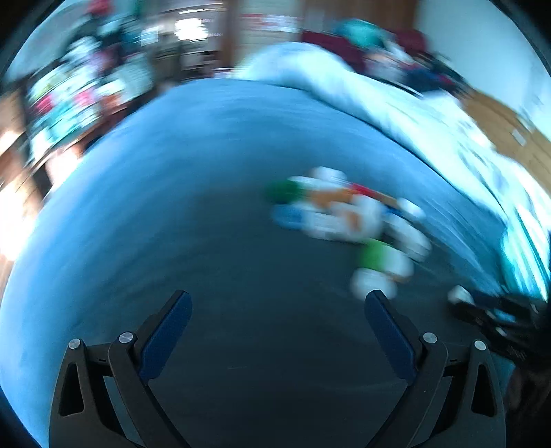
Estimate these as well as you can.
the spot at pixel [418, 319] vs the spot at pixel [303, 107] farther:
spot at pixel [303, 107]
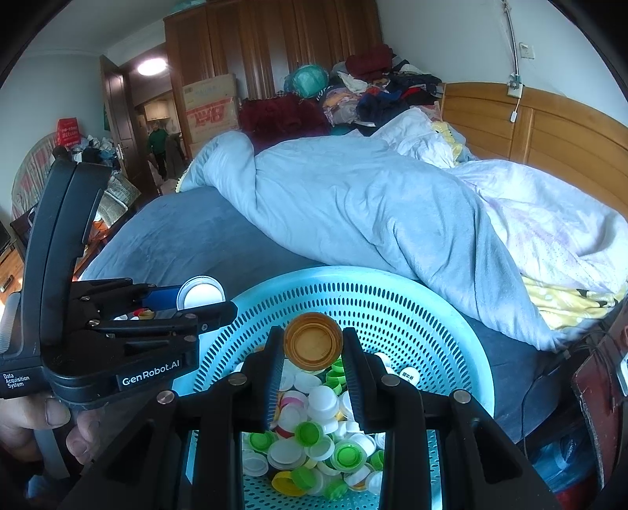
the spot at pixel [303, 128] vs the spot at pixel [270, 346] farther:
spot at pixel [303, 128]
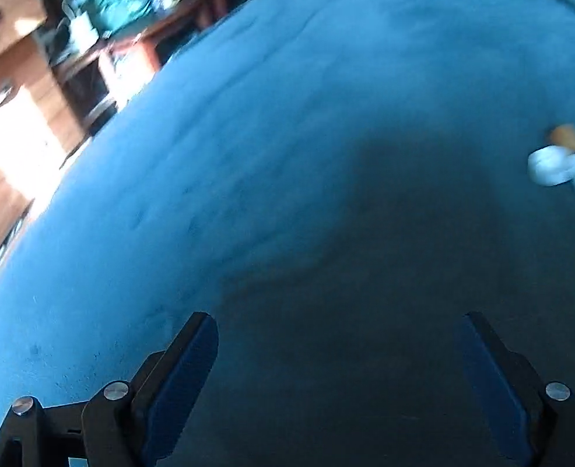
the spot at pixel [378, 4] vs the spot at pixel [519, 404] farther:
spot at pixel [378, 4]
